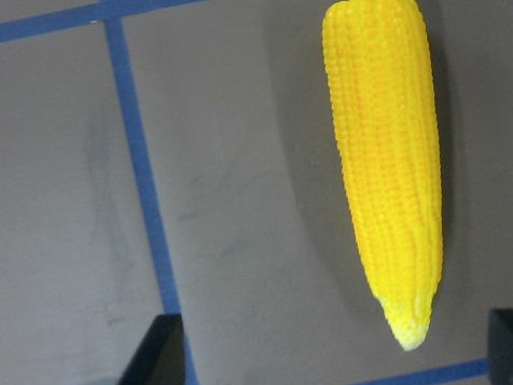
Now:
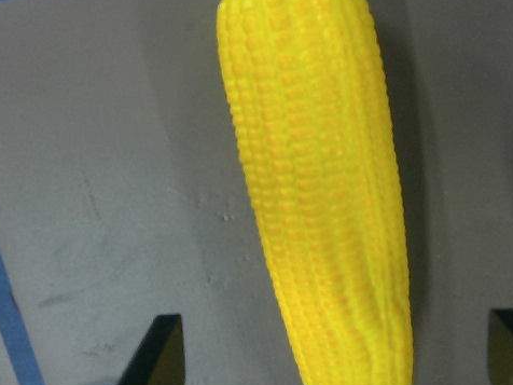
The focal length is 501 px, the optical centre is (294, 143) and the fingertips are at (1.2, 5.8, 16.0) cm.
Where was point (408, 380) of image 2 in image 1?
[439, 271]
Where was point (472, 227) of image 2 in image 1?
[485, 176]
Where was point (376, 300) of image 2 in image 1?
[421, 207]
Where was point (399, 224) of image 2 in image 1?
[437, 160]
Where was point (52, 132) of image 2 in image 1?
[198, 97]
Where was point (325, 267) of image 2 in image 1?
[389, 180]
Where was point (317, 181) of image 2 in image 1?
[387, 124]
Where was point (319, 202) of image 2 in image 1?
[388, 137]
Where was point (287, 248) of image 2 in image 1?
[364, 169]
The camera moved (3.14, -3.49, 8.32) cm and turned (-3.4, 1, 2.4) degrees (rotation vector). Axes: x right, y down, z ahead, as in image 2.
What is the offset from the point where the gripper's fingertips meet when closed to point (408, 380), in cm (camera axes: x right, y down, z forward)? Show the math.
Same point in image 1: (439, 271)
Lens distortion: small
Without the rotation = (439, 271) rotated by (3.4, -1, -2.4) degrees = (432, 233)
Parallax in y = 233 - 380 = -147 px
Pixels from centre = 233 - 143 = 90 px
Depth = (focal length * move down - pixels from centre * move ahead) / parallax = (501 * (-3.49) - 90 * 8.32) / (-147) = (-1748.49 - 748.8) / (-147) = -2497.29 / (-147) = 17.0 cm
Right of the camera = (x - centre x) * depth / focal length = (408 - 294) * 17.0 / 501 = 3.9 cm
Down from the camera = (y - centre y) * depth / focal length = (380 - 143) * 17.0 / 501 = 8.0 cm
From the fingertips = (right, down, depth) - fingertips = (3.9, 8.0, 17.0) - (1.2, 5.8, 16.0) = (2.7, 2.2, 1.0) cm
If I closed now, would that point be between the fingertips? no
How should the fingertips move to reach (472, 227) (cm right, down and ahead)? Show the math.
Same point in image 1: (485, 176)
Lens distortion: small
Without the rotation = (485, 176) rotated by (3.4, -1, -2.4) degrees = (475, 138)
Parallax in y = 138 - 227 = -89 px
Pixels from centre = 138 - 143 = -5 px
Depth = (focal length * move down - pixels from centre * move ahead) / parallax = (501 * (-3.49) - (-5) * 8.32) / (-89) = (-1748.49 - (-41.6)) / (-89) = -1706.89 / (-89) = 19.2 cm
Right of the camera = (x - centre x) * depth / focal length = (472 - 294) * 19.2 / 501 = 6.8 cm
Down from the camera = (y - centre y) * depth / focal length = (227 - 143) * 19.2 / 501 = 3.2 cm
From the fingertips = (right, down, depth) - fingertips = (6.8, 3.2, 19.2) - (1.2, 5.8, 16.0) = (5.6, -2.6, 3.2) cm
If I closed now, would that point be between the fingertips? no
